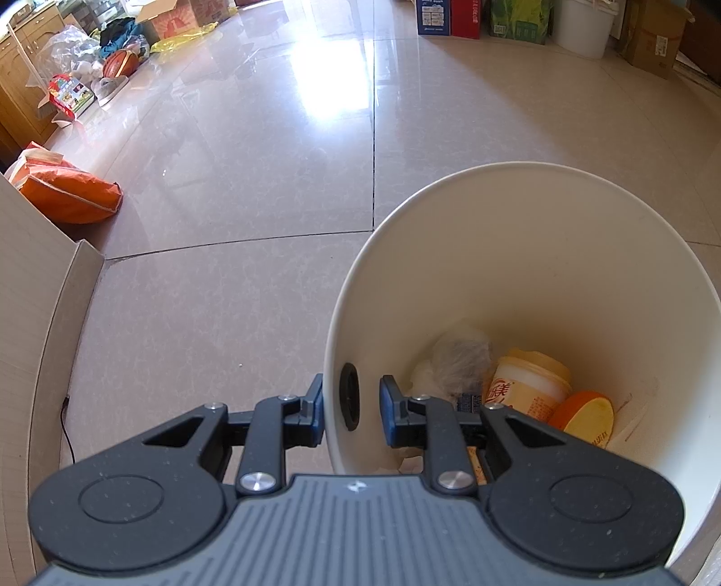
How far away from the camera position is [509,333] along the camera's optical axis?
0.905 feet

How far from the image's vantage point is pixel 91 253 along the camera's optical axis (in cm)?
52.8

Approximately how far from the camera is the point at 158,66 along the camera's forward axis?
111.8cm

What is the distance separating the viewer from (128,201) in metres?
0.639

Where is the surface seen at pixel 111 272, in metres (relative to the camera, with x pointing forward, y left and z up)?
(0.547, 0.500, 0.064)

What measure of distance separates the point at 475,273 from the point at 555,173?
0.091 meters

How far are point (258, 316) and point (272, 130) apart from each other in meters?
0.441

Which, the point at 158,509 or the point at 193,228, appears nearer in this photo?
the point at 158,509

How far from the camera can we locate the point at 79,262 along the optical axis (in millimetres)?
497

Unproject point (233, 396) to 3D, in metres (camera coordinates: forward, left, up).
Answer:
(0.418, 0.167, -0.122)

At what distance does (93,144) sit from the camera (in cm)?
86.3

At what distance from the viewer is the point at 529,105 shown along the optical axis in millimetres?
607

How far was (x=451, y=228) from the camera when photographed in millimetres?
190

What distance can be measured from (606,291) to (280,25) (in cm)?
154.0

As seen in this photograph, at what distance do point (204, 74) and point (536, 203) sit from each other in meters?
1.248

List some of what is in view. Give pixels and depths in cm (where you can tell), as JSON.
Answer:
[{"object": "cream waste bin", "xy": [541, 253], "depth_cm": 19.9}, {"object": "orange bag", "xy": [68, 194]}, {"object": "crumpled plastic bag", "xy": [460, 361]}, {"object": "yellow instant-food cup", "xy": [527, 388], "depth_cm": 25.6}]

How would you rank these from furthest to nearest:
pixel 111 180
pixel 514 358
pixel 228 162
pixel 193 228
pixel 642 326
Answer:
pixel 111 180 → pixel 228 162 → pixel 193 228 → pixel 514 358 → pixel 642 326

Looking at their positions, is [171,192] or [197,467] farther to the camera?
[171,192]
